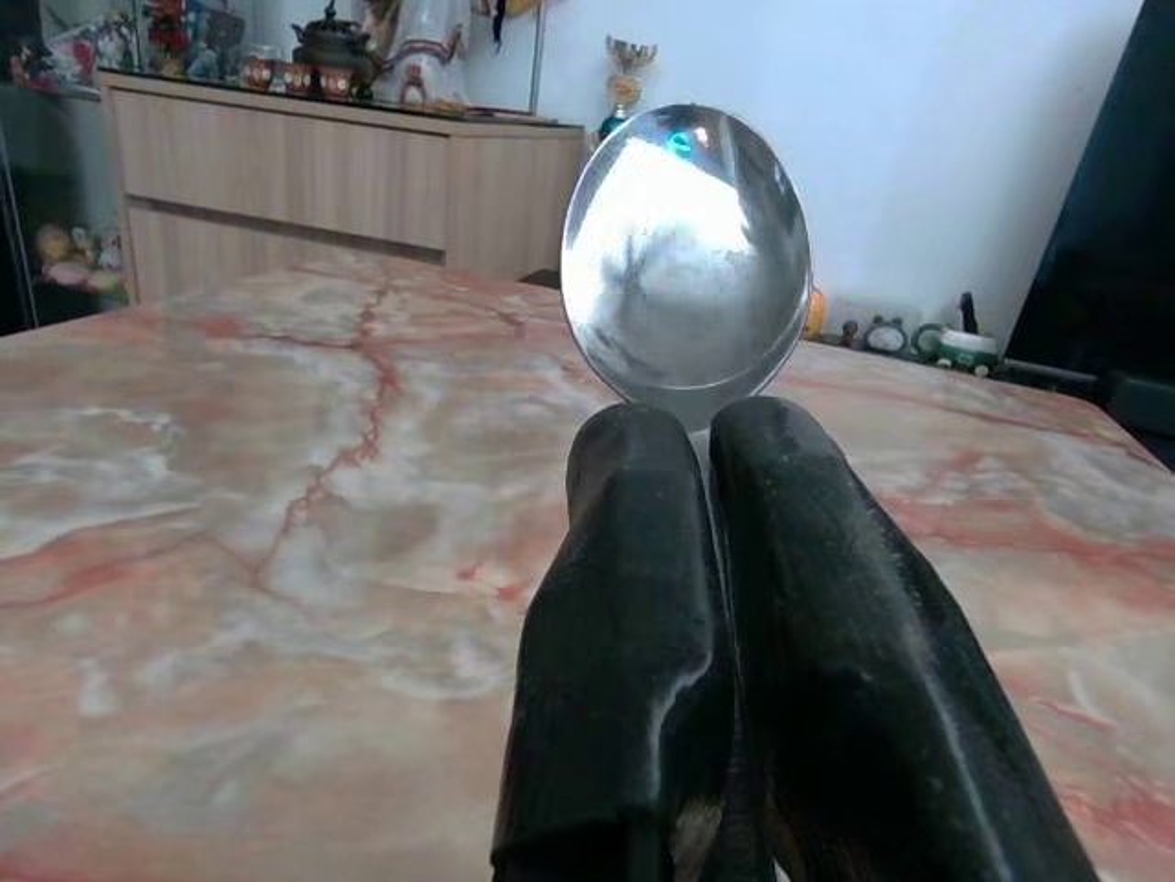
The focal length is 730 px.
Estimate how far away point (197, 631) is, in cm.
29.0
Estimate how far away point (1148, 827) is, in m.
0.263
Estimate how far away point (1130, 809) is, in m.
0.268
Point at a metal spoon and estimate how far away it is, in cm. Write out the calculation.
Position in the image: (687, 261)
Endpoints: (571, 203), (803, 319)
Size in pixels = √((803 − 571)² + (319 − 203)²) = 259 px
Physical size ≈ 4.1 cm
Distance = focal length × physical size / size in pixels = 730 × 4.1 / 259 = 11.6 cm
